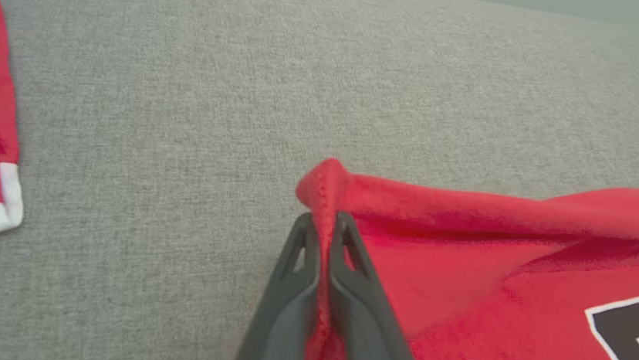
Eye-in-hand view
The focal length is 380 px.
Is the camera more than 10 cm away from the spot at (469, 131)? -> yes
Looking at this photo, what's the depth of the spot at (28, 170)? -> around 14.2 cm
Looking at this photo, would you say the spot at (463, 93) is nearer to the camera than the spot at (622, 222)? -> no
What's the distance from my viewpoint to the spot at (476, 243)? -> around 15.8 cm
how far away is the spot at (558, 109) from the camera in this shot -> around 24.9 cm
